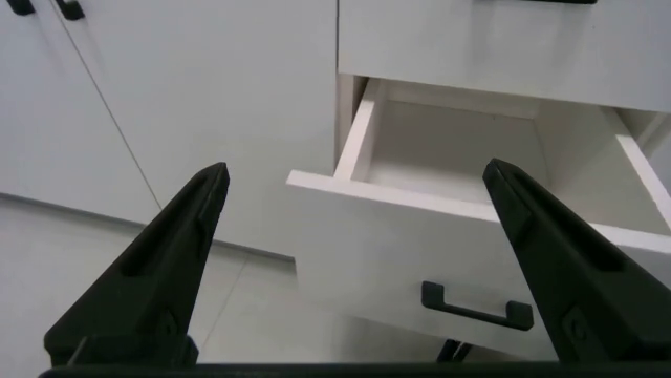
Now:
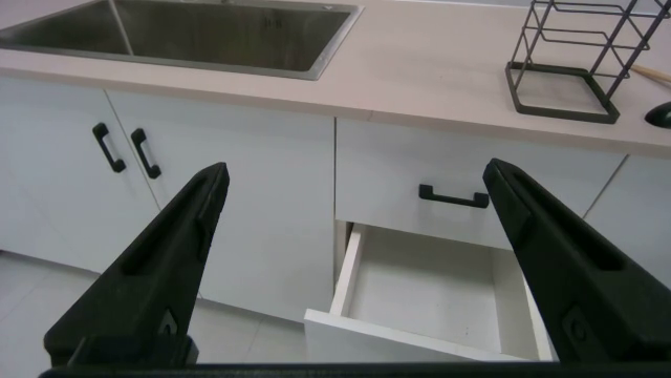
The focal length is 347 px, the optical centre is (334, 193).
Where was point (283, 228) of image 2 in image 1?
[264, 98]
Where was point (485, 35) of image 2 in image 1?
out of view
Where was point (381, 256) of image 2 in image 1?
[400, 158]
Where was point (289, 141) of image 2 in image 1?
out of view
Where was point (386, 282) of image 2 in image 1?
[408, 187]
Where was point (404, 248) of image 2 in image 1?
[431, 149]
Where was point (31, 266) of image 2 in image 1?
out of view
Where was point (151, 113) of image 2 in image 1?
out of view
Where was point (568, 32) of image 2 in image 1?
out of view
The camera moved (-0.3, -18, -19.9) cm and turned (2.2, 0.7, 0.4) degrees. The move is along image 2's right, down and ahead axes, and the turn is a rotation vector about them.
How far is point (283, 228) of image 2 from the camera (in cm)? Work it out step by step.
Same point in image 1: (264, 98)
Lens distortion: small
With the camera's turn undone = (264, 98) rotated by (-2.2, -0.7, -0.4) degrees = (260, 112)
Parallax in y = 112 - 228 = -116 px
Pixels from centre = 112 - 193 = -81 px
Depth = (focal length * move down - pixels from centre * move ahead) / parallax = (347 * (-18) - (-81) * (-19.9)) / (-116) = (-6246 - 1611.9) / (-116) = -7857.9 / (-116) = 67.7 cm
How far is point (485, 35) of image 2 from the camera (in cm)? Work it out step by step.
Same point in image 1: out of view, so can't triangulate
Depth by eye ~ 70.0 cm
